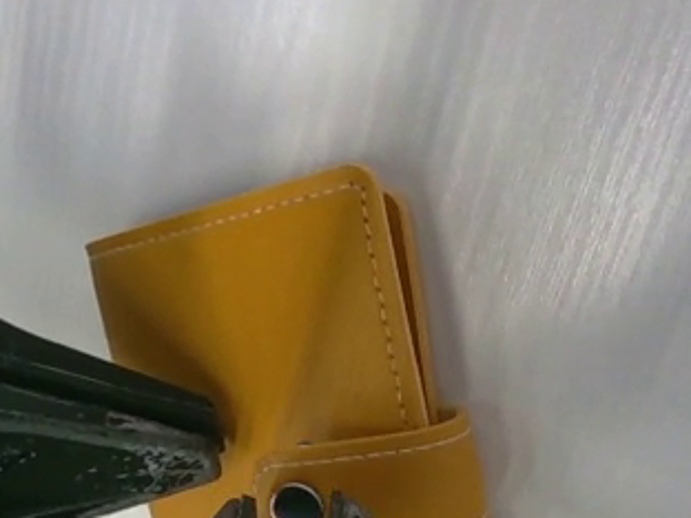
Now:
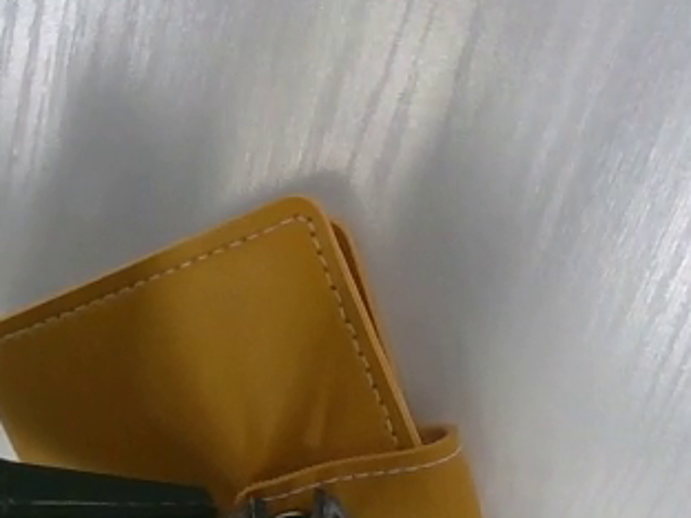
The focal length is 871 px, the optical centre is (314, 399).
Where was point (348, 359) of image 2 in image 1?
moved
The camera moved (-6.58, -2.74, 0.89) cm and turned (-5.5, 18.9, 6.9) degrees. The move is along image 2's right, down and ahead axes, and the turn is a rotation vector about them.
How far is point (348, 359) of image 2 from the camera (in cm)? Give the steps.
Match in image 1: it moved, so can't triangulate
Depth ≈ 13.9 cm
